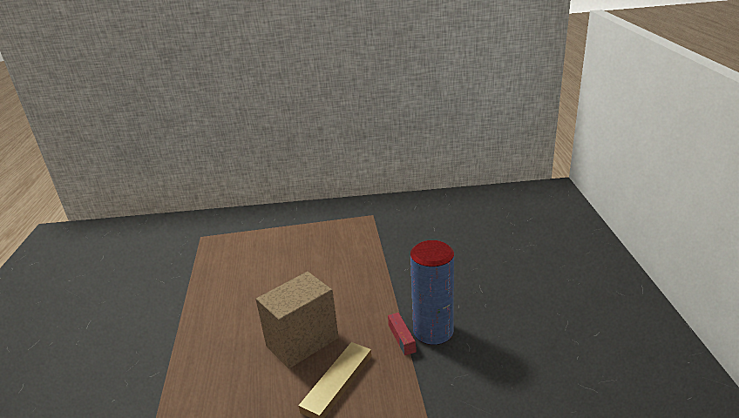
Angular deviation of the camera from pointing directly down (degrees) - 60 deg
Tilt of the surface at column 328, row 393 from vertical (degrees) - 90 deg
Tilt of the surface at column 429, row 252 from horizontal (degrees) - 0 deg
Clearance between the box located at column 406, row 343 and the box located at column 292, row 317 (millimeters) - 70 mm
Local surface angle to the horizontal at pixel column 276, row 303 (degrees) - 0 deg
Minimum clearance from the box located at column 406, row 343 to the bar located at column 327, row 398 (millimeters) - 39 mm
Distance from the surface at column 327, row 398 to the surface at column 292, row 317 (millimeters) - 103 mm
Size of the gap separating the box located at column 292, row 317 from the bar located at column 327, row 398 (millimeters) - 29 mm
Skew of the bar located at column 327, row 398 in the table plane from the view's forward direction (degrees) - 33 deg
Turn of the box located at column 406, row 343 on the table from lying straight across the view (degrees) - 72 deg
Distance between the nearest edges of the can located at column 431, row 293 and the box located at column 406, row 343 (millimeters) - 9 mm
